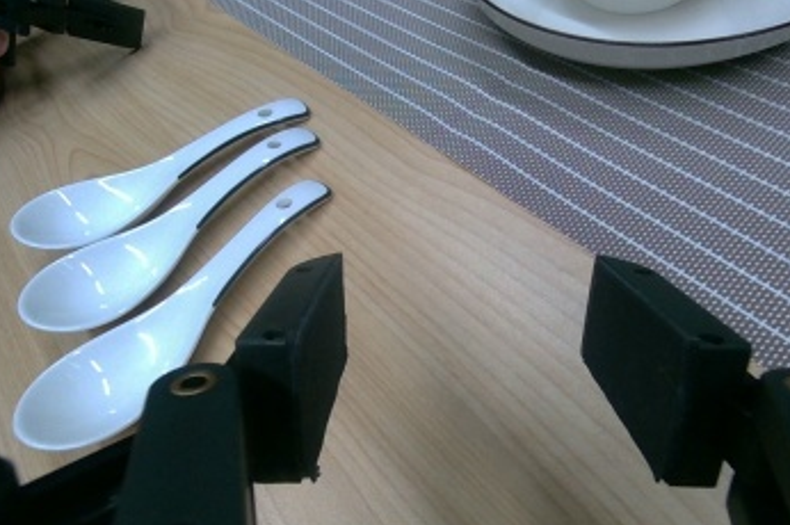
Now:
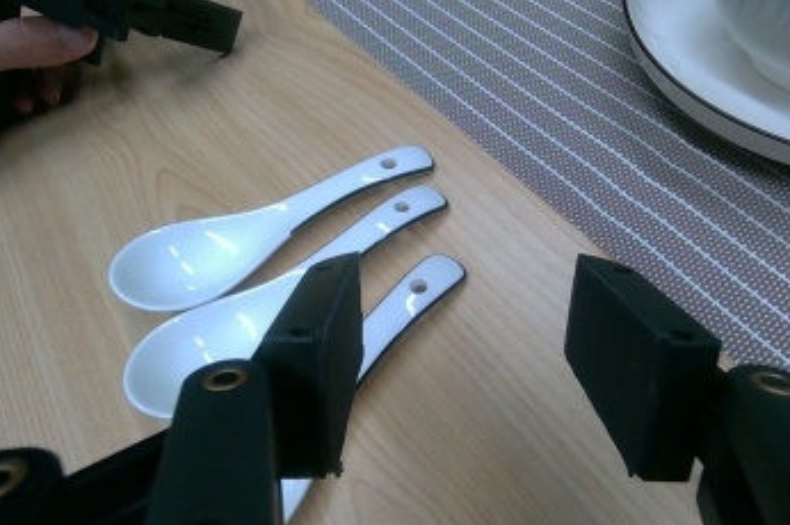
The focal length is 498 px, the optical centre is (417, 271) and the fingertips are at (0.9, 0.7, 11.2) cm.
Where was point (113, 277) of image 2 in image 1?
[14, 226]
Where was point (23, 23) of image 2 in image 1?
out of view
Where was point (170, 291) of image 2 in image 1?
[67, 236]
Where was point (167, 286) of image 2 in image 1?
[65, 232]
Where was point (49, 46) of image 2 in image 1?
out of view
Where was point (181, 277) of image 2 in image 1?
[78, 225]
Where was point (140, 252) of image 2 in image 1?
[41, 206]
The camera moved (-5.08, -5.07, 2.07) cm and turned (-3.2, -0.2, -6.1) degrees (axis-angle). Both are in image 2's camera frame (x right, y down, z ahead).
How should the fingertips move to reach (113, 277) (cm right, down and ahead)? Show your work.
Match in image 1: (14, 226)
Lens distortion: small
With the camera's turn undone = (14, 226) rotated by (3.2, 0.2, 6.1) degrees = (22, 155)
Disparity in y = 155 - 277 = -122 px
Pixels from centre = 155 - 271 = -116 px
Depth = (focal length * move down - pixels from centre * move ahead) / disparity = (498 * (-5.07) - (-116) * 2.07) / (-122) = (-2524.86 - (-240.12)) / (-122) = -2284.74 / (-122) = 18.7 cm
Right of the camera = (x - centre x) * depth / focal length = (113 - 417) * 18.7 / 498 = -11.4 cm
Down from the camera = (y - centre y) * depth / focal length = (277 - 271) * 18.7 / 498 = 0.2 cm
Offset = (right, down, depth) - fingertips = (-11.4, 0.2, 18.7) - (0.9, 0.7, 11.2) = (-12.3, -0.5, 7.5) cm
Would closing now pinch that exact spot? no
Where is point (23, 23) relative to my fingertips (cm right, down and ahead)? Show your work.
Match in image 1: out of view, so can't triangulate
Depth: about 23.7 cm
Right of the camera: about -18.9 cm
Down from the camera: about -11.9 cm
Offset = (right, down, depth) - fingertips = (-18.9, -11.9, 23.7) - (0.9, 0.7, 11.2) = (-19.8, -12.6, 12.5) cm
Would closing now pinch that exact spot? no
